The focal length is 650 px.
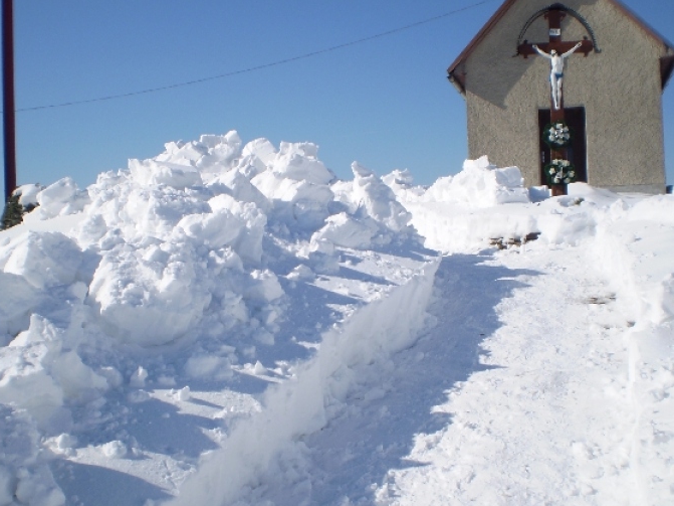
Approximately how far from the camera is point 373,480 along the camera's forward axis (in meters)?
3.37

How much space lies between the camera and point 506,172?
400 inches

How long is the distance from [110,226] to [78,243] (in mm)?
306

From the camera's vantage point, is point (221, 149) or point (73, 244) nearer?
point (73, 244)

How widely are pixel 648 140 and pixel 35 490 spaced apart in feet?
44.5

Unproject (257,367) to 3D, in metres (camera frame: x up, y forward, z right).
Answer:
(-0.62, 3.51, -0.43)

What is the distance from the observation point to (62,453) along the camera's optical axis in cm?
264

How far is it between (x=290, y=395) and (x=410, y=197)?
862 cm

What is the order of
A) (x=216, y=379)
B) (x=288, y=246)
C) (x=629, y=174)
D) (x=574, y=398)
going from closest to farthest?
(x=216, y=379)
(x=574, y=398)
(x=288, y=246)
(x=629, y=174)

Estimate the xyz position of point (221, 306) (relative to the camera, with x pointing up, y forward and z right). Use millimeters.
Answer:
(-322, 3912, -700)

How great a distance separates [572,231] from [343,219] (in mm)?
3542

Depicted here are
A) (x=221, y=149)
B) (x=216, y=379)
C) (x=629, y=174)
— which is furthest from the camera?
(x=629, y=174)

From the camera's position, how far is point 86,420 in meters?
2.87

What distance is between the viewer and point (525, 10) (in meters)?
13.3

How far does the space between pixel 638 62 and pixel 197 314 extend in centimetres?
1234

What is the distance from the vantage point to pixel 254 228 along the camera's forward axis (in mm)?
4697

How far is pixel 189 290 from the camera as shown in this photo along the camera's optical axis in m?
3.65

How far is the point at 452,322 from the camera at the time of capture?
5544 millimetres

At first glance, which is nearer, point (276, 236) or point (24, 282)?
point (24, 282)

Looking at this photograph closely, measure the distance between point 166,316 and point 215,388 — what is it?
516 mm

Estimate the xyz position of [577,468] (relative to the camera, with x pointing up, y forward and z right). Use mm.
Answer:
(-1097, 3366, 1224)

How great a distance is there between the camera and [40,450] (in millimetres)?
2538
